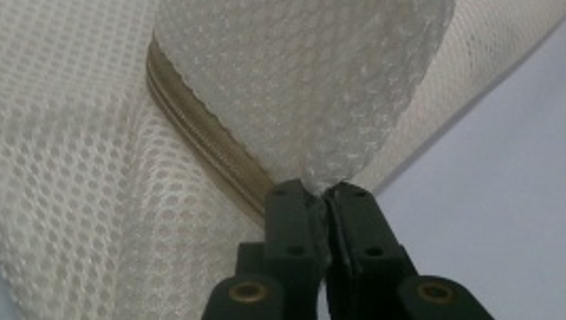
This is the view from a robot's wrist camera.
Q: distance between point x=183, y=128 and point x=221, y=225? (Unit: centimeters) ~3.2 cm
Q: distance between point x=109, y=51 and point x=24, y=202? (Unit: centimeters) ~6.4 cm
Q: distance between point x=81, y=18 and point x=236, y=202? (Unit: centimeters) ~9.4 cm
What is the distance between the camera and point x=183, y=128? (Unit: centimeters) ~12.8 cm
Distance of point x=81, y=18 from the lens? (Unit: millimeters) ~161 mm
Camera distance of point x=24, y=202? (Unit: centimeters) ~11.1 cm
